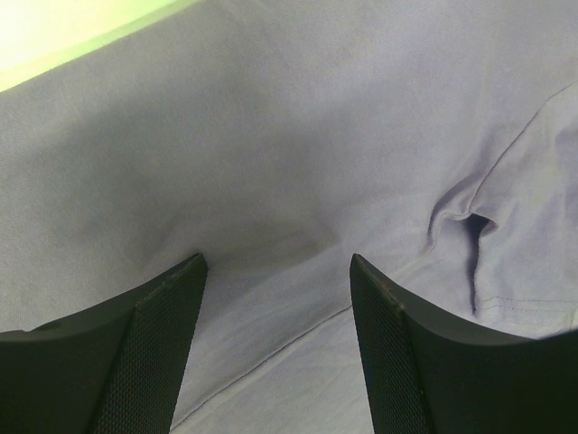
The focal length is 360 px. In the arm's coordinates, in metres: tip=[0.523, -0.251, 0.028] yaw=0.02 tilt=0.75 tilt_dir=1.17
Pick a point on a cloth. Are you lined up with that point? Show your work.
Cloth: pixel (275, 137)
Where the gripper would land, going straight down: (267, 253)
Offset right in the image ≈ 0.003 m
Offset up in the image ≈ 0.051 m
Image right, in the arm's axes = (cos(yaw), sin(yaw)) = (cos(0.02), sin(0.02)) = (1.000, 0.020)
Image up, in the arm's axes = (-sin(yaw), cos(yaw)) = (-0.020, 1.000)
Move = offset right × image right + offset up × image up = 0.003 × (1.000, 0.020) + 0.051 × (-0.020, 1.000) = (0.002, 0.051) m
Goal = tip + move = (0.523, -0.251) + (0.002, 0.051) = (0.525, -0.200) m
Distance to move = √(0.002² + 0.051²) = 0.051 m
Lined up (within 0.02 m)? 0.051 ≥ 0.02, so no
